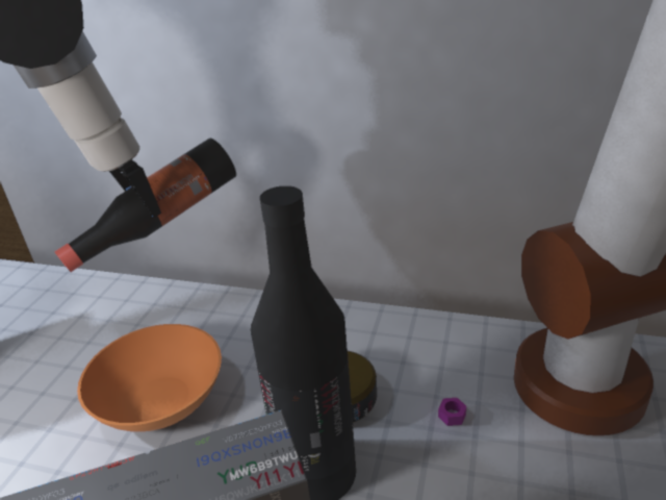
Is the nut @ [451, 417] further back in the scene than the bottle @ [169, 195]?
No
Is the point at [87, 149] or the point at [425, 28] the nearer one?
The point at [87, 149]
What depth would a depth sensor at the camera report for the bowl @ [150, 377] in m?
Approximately 0.686 m
